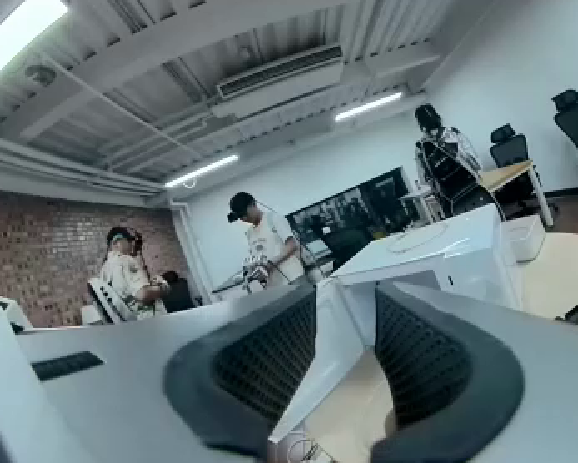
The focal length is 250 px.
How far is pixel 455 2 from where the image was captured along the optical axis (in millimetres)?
1909

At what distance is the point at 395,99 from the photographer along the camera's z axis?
3.75m

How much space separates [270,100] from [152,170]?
238.1 cm

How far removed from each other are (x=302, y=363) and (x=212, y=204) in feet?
16.01

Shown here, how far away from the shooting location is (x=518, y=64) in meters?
1.69

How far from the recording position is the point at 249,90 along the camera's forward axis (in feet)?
8.27

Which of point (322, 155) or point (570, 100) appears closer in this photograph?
point (570, 100)

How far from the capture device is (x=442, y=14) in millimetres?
2143

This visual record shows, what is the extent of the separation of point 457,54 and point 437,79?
68.2 centimetres

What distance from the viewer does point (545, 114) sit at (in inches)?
67.23

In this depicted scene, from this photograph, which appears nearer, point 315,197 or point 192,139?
point 192,139

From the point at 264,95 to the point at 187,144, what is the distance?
1.38 m

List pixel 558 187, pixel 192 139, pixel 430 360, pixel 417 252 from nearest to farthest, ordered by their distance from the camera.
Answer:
pixel 430 360 < pixel 417 252 < pixel 558 187 < pixel 192 139

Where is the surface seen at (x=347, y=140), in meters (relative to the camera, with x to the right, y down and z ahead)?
(1.029, -1.620, 4.247)

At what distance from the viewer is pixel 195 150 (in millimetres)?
3907

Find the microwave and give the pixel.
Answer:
(457,247)

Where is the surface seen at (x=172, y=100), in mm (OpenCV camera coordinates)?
(-1452, -1455, 2684)

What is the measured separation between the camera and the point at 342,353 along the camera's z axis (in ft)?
2.28
